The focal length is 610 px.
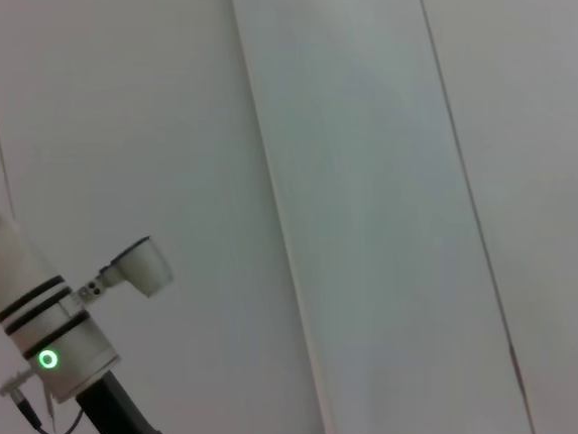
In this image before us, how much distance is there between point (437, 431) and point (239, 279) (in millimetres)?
391

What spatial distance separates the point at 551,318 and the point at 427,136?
0.762 feet

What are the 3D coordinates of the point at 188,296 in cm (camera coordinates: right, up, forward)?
(-15.5, -12.2, 93.4)

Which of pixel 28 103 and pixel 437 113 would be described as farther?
pixel 28 103

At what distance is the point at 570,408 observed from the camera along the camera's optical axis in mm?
565

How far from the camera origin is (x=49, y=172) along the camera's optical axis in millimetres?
867

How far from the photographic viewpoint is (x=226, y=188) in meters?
1.002

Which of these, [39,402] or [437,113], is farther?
[39,402]

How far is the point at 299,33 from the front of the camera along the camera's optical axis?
0.895 meters

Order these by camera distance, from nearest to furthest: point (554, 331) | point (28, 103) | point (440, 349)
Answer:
point (554, 331) < point (440, 349) < point (28, 103)

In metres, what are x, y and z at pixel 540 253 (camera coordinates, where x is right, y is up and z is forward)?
(0.233, -0.034, 0.572)

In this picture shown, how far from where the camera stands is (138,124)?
0.944 meters

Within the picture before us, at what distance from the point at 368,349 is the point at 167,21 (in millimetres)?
606

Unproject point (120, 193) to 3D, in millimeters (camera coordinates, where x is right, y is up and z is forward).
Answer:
(-251, 35, 911)

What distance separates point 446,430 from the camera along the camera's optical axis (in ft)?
2.343

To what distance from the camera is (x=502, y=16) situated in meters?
0.576

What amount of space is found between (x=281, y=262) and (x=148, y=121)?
313mm

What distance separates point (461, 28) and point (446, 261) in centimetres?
24.6

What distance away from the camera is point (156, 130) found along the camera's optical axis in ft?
3.138

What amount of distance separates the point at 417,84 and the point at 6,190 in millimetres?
558

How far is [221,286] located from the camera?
0.964 m

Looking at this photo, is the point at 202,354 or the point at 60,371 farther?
the point at 202,354

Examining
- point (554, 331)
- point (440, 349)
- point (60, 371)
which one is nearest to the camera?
point (60, 371)
